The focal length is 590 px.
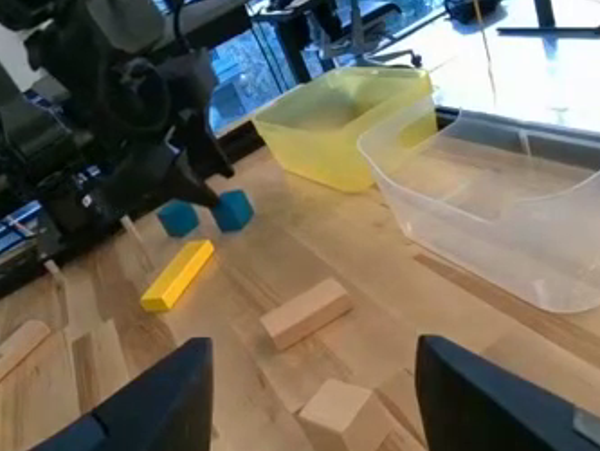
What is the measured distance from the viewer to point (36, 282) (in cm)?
70.9

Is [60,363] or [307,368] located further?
[60,363]

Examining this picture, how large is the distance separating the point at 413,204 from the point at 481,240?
6.8 cm

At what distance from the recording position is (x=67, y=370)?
19.43 inches

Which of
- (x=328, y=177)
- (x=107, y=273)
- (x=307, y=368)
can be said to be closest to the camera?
(x=307, y=368)

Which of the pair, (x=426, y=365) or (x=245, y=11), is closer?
(x=426, y=365)

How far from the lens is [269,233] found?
0.563 meters

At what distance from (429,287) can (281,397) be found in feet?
0.406

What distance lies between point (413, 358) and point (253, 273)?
20.0cm

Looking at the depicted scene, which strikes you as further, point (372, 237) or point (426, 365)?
point (372, 237)

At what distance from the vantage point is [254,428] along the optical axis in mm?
344

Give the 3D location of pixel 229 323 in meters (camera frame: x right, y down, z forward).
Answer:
(-0.056, 0.077, 0.453)

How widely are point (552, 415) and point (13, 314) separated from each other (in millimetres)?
690

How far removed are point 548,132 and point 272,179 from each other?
308 millimetres

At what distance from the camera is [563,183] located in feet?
1.436

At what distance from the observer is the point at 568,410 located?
0.245 ft

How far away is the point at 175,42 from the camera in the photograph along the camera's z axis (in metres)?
0.487

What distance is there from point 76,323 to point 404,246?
1.086 ft

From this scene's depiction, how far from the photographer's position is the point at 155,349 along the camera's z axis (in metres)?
0.465

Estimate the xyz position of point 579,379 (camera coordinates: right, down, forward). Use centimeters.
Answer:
(13.6, 7.6, 28.9)

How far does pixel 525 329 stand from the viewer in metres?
0.332

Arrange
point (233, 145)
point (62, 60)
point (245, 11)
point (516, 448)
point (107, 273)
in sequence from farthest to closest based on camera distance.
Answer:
point (245, 11)
point (233, 145)
point (107, 273)
point (62, 60)
point (516, 448)

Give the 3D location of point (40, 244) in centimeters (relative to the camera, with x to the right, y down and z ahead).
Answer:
(-32.9, 2.4, 71.8)
